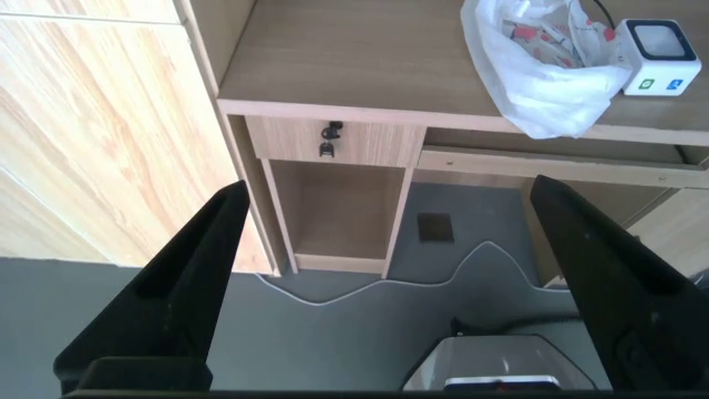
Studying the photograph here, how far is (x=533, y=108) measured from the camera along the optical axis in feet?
1.387

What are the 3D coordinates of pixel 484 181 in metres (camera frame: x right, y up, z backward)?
(0.398, 0.076, -1.093)

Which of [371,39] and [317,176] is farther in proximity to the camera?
[317,176]

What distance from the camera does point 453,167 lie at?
1.818 feet

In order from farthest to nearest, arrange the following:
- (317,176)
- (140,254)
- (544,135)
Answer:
(317,176) → (140,254) → (544,135)

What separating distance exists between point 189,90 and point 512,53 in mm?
389

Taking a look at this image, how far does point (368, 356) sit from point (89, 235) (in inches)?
26.00

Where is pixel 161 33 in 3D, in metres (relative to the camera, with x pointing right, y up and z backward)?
(-0.204, 0.183, -0.380)

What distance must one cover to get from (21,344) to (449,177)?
1.158 metres

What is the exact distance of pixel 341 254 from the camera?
86.3cm

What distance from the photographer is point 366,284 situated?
0.931m

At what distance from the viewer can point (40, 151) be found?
543mm

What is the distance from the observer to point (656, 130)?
461 millimetres

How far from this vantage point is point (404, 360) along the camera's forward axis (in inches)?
32.84

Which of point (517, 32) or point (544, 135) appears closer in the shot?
point (544, 135)

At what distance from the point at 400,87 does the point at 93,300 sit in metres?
0.910

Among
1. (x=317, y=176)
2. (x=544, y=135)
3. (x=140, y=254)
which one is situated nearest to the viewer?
(x=544, y=135)

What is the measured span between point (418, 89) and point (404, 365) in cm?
63.0

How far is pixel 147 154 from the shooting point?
53.5 centimetres

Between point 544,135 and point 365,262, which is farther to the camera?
point 365,262

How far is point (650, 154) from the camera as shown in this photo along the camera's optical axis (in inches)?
21.47

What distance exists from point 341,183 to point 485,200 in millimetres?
443

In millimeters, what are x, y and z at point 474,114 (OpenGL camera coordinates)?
(153, 116, -455)
